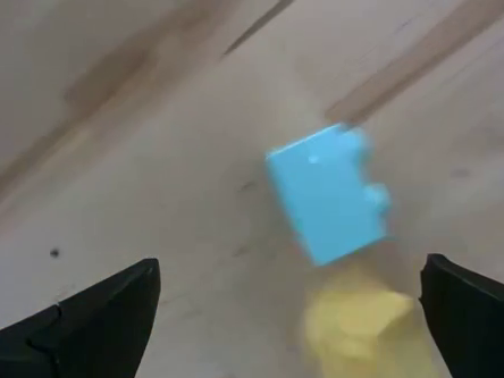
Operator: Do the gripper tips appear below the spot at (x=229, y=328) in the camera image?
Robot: No.
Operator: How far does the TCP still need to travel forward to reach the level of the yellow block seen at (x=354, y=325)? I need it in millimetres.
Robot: 14 millimetres more.
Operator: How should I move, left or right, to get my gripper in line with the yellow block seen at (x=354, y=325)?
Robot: Should be right.
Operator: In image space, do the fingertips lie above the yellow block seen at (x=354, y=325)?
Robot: Yes.
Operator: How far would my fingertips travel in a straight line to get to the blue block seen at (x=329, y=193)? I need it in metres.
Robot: The fingertips are 0.029 metres from the blue block seen at (x=329, y=193).
